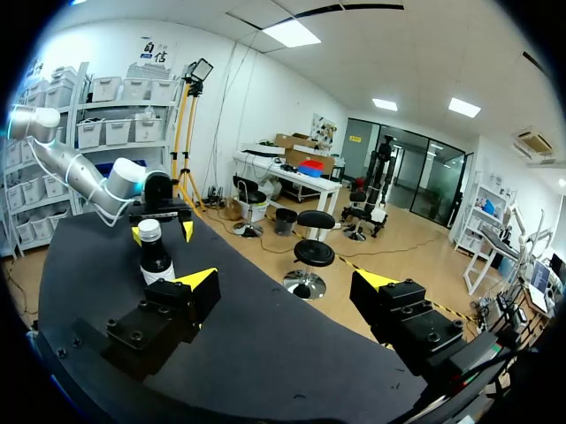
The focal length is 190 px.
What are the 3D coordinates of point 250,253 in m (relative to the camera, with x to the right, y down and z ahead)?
(-0.364, 0.437, 1.793)

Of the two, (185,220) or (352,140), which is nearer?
(185,220)

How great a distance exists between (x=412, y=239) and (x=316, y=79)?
373.5 cm

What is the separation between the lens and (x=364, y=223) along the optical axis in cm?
314.4

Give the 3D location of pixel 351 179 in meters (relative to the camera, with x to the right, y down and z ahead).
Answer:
(2.064, -0.945, 5.711)

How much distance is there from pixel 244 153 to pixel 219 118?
67.4 cm

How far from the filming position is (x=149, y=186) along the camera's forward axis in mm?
309

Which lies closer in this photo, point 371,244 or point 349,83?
point 371,244

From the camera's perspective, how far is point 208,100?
2.071 m

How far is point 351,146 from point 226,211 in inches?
183.68

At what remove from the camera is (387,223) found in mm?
3369

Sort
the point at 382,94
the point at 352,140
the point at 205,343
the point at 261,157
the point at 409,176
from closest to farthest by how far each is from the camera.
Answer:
the point at 205,343 < the point at 261,157 < the point at 382,94 < the point at 409,176 < the point at 352,140

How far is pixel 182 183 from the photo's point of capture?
7.272 ft

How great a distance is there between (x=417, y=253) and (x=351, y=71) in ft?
10.618

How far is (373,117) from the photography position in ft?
15.680

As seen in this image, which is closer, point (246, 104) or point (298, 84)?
point (246, 104)

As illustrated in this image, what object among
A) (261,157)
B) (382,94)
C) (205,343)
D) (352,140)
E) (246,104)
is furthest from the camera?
(352,140)

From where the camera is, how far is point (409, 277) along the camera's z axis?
5.657 ft

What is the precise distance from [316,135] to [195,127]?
9.800ft

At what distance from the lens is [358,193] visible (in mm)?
2576

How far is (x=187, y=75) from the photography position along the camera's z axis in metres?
1.244

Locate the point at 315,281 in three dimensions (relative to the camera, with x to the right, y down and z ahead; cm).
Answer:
(24.7, 64.1, 155.3)

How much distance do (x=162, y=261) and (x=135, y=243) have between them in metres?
0.312
